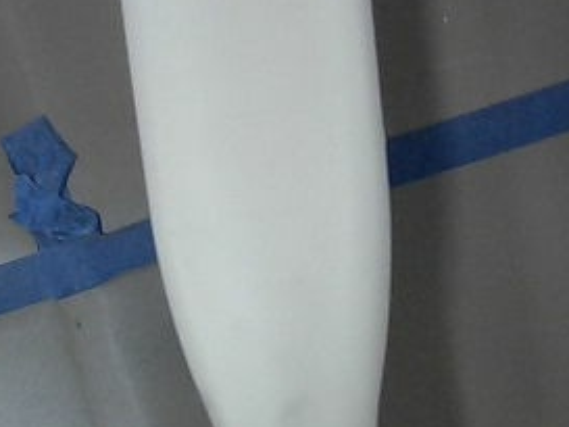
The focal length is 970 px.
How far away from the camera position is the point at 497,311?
202 mm

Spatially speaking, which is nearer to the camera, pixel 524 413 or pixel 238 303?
pixel 238 303

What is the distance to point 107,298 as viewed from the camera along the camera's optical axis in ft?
0.658

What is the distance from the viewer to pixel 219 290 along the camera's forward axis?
5.64 inches

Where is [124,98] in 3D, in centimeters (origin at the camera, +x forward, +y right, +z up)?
(20.5, -3.3, 2.4)

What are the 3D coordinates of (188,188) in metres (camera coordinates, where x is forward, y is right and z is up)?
(0.145, -0.014, 0.004)

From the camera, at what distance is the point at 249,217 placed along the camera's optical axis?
145 mm

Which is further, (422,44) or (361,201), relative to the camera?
(422,44)

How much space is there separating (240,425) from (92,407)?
0.064 meters

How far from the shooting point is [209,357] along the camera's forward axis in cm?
14.5

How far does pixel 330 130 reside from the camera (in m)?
0.149

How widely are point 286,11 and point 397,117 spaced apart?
0.200 feet

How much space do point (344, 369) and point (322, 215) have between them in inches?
0.93

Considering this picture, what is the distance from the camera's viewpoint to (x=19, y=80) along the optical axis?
0.672 feet

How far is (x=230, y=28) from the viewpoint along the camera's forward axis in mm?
148

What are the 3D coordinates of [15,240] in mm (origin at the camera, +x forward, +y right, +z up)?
(202, -56, -6)

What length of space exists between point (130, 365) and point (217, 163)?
70 millimetres

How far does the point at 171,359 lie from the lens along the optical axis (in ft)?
0.653

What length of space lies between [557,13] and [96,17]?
0.095 meters

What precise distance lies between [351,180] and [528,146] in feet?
0.229

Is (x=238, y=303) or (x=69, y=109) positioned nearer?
(x=238, y=303)
